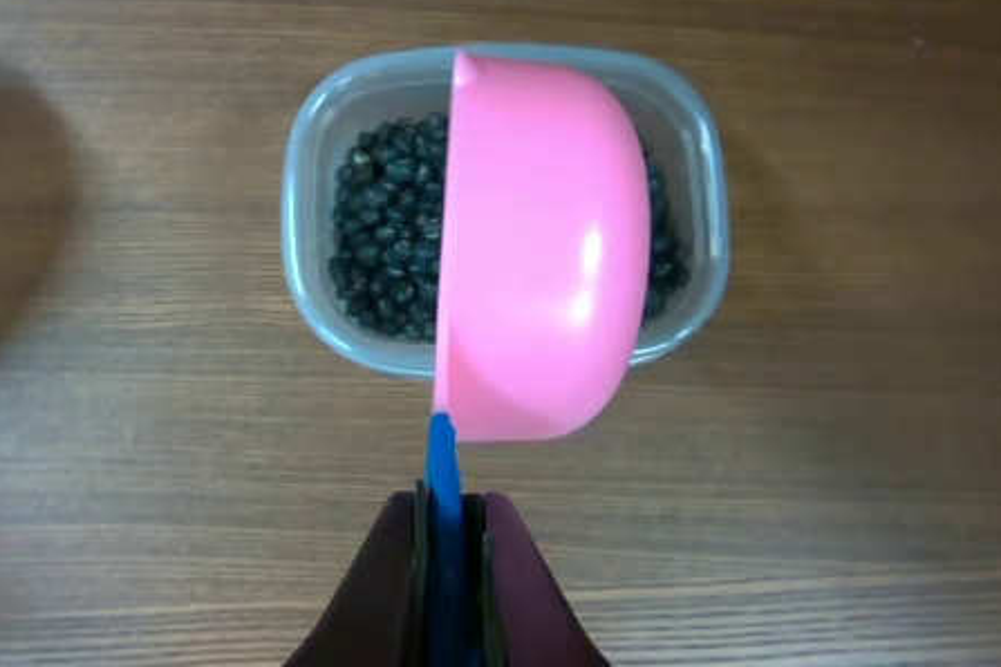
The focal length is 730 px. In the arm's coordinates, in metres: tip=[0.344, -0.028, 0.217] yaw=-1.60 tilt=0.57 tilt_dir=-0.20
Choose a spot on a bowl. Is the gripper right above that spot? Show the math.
Bowl: at (393, 86)
Going straight down, the gripper lands at: (398, 410)
Gap right in the image ≈ -0.006 m
Gap up in the image ≈ 0.124 m
Image right, in the arm's axes = (cos(yaw), sin(yaw)) = (cos(-1.60), sin(-1.60)) = (-0.029, -1.000)
Image up, in the arm's axes = (-sin(yaw), cos(yaw)) = (1.000, -0.029)
Move = gap right × image right + gap up × image up = -0.006 × (-0.029, -1.000) + 0.124 × (1.000, -0.029) = (0.124, 0.002) m
Goal = tip + move = (0.344, -0.028) + (0.124, 0.002) = (0.468, -0.026) m
Length of the move = √(0.124² + 0.002²) = 0.124 m
Lined up (within 0.02 m)? 0.124 ≥ 0.02, so no
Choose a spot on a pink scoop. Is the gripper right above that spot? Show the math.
Pink scoop: at (545, 182)
Going straight down, the gripper lands at: (398, 410)
Gap right in the image ≈ 0.015 m
Gap up in the image ≈ 0.048 m
Image right, in the arm's axes = (cos(yaw), sin(yaw)) = (cos(-1.60), sin(-1.60)) = (-0.029, -1.000)
Image up, in the arm's axes = (-sin(yaw), cos(yaw)) = (1.000, -0.029)
Move = gap right × image right + gap up × image up = 0.015 × (-0.029, -1.000) + 0.048 × (1.000, -0.029) = (0.048, -0.016) m
Goal = tip + move = (0.344, -0.028) + (0.048, -0.016) = (0.392, -0.044) m
Length of the move = √(0.048² + (-0.016)²) = 0.051 m
Lined up (within 0.02 m)? 0.051 ≥ 0.02, so no
